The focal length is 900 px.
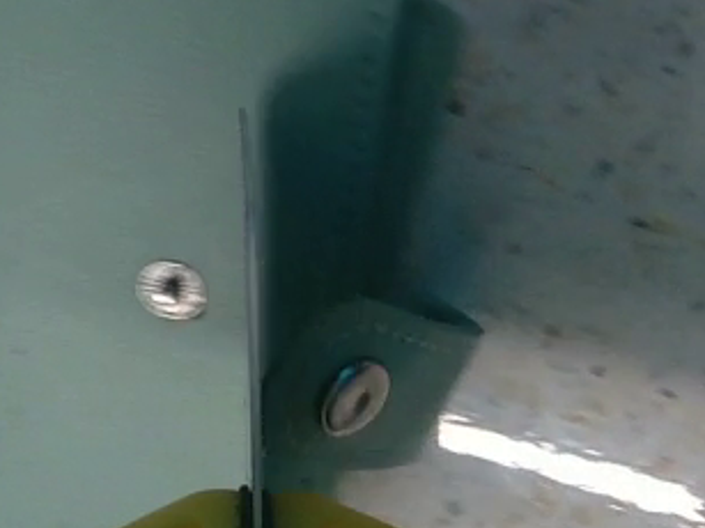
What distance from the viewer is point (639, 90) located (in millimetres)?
125

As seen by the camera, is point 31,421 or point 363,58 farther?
point 31,421

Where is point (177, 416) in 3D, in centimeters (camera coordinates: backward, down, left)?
(-13.5, 2.3, 2.6)

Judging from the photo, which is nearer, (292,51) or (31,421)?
(292,51)

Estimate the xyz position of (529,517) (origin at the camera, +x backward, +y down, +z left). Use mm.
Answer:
(-144, 39, -27)

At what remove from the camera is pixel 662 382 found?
0.442 ft

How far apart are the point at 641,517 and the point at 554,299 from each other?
1.39 inches

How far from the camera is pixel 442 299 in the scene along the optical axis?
13.8 cm

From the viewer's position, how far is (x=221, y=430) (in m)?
0.133

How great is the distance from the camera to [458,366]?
0.138 meters

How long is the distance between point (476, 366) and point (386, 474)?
2.3 cm

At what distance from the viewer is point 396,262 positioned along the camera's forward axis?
0.454ft

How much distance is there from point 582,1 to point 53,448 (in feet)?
0.341

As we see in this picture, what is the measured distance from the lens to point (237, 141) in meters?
0.122

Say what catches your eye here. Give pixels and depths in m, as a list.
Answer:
- card holder (134, 251): 0.129 m

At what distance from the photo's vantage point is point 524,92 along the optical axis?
0.422 feet

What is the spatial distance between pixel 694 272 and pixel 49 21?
0.316 feet
